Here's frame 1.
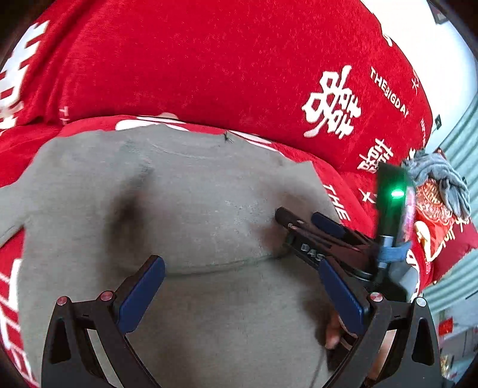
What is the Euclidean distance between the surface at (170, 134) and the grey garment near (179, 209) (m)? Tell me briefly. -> 0.154 meters or so.
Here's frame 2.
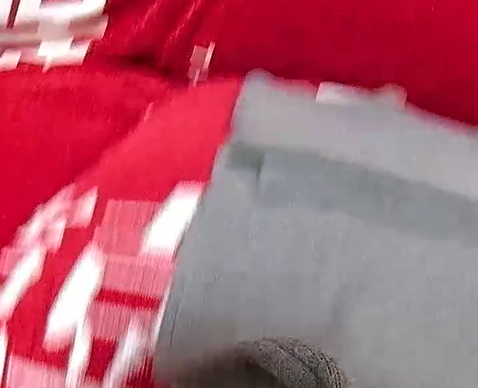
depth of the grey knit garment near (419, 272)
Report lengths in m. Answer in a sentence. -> I'd say 0.214 meters.
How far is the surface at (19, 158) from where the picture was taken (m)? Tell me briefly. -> About 0.325 meters.
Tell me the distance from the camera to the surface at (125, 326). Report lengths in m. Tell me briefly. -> 0.188 meters or so.
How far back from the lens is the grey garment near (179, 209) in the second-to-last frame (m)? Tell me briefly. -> Somewhere near 0.185 meters.
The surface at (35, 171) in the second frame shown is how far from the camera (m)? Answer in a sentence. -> That's 0.317 meters.
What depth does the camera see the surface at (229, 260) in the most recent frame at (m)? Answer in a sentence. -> It's 0.214 meters away.
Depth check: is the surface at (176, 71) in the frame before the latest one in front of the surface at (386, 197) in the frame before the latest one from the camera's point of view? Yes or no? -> no
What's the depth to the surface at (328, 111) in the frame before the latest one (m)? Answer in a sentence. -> Its depth is about 0.340 meters.
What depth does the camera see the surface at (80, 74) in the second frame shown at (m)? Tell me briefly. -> Roughly 0.475 meters from the viewpoint.
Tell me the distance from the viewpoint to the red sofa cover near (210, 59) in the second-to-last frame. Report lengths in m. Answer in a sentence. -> That's 0.226 meters.
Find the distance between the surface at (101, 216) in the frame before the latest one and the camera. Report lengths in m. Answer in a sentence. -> It's 0.141 meters away.
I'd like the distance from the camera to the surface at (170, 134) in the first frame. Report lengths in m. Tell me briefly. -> 0.270 meters.
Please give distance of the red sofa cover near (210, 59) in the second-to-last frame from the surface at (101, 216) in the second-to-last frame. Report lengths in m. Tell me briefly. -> Just about 0.272 meters.
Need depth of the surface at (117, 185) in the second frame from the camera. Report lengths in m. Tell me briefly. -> Close to 0.285 meters.
